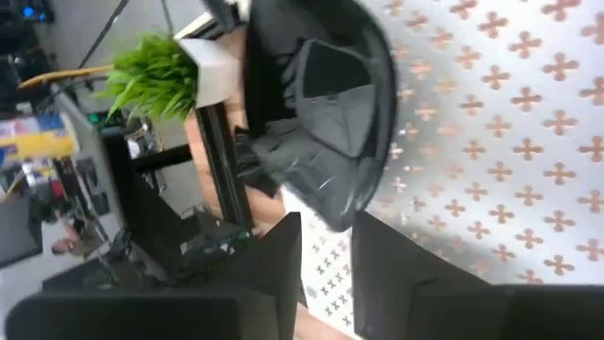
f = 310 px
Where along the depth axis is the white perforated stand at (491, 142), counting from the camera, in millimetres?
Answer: about 102 millimetres
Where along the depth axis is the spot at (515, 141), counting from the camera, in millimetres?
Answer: about 96 millimetres
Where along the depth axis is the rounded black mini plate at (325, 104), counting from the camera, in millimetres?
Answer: about 120 millimetres
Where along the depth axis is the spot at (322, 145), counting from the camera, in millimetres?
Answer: about 128 millimetres
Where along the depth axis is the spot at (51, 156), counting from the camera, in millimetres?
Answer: about 771 millimetres
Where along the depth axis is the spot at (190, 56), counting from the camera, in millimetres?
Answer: about 374 millimetres
